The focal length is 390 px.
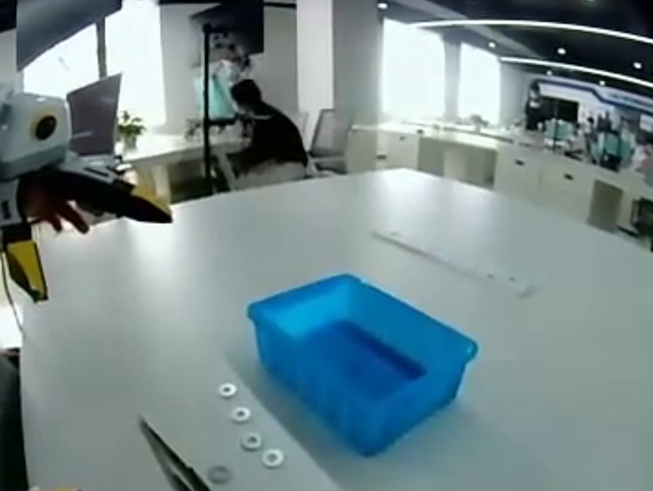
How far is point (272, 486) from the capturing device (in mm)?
215

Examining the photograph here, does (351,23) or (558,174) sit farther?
(351,23)

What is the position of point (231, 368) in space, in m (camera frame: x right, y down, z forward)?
(-0.086, 0.109, 0.333)

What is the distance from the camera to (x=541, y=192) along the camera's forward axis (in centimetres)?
234.0

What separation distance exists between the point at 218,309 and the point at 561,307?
440 mm

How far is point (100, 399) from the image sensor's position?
28.3 centimetres

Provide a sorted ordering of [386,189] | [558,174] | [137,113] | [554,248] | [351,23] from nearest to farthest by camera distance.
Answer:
1. [554,248]
2. [386,189]
3. [558,174]
4. [137,113]
5. [351,23]

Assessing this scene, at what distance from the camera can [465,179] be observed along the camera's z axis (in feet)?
10.29

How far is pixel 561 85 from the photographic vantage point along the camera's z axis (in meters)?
4.50

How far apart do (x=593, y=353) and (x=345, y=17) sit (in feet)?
14.32

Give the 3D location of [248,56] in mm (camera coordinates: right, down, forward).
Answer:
(-399, -1028, 1891)

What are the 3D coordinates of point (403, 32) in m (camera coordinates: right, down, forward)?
(0.942, -2.711, 4.319)

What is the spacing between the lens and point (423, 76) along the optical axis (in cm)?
453.8

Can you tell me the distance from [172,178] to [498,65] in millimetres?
4826

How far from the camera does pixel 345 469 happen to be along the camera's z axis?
9.06 inches

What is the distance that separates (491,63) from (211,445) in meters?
6.09

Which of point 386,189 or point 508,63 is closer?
point 386,189

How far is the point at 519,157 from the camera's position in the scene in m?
2.46

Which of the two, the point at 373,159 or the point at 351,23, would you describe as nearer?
the point at 373,159

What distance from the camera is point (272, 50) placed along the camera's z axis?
407.8 centimetres

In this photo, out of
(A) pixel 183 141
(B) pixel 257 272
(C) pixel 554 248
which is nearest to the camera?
(B) pixel 257 272

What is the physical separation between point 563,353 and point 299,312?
0.943 ft

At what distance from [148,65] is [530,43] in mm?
4952
